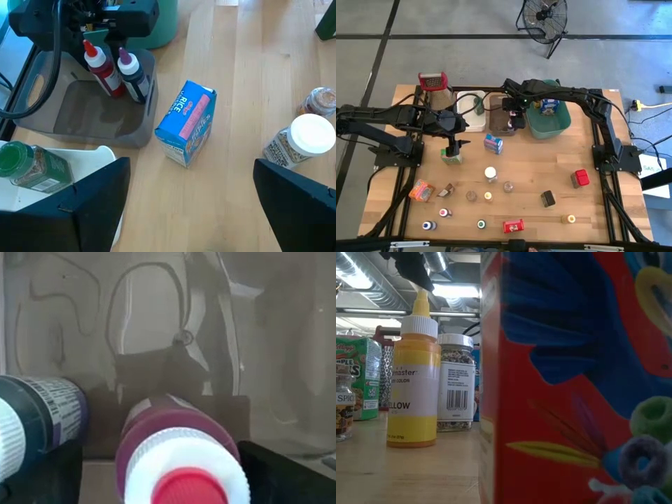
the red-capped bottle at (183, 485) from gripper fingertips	4 centimetres
